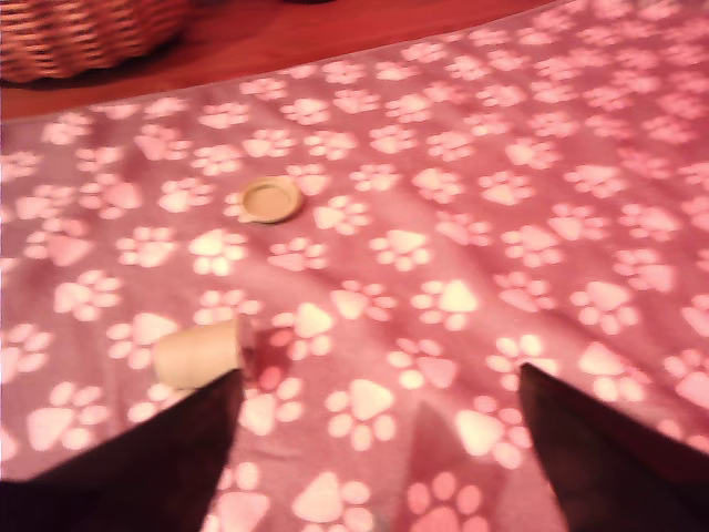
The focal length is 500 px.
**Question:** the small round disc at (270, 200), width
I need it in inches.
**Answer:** Looks like 1.5 inches.

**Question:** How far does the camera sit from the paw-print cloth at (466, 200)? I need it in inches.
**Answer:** Around 12.6 inches.

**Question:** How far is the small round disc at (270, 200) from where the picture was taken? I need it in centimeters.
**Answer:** Approximately 31.3 centimeters.

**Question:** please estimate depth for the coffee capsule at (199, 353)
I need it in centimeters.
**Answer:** It's roughly 21.5 centimeters from the lens.

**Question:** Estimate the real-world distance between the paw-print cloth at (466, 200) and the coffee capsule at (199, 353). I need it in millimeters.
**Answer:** About 191 millimeters.

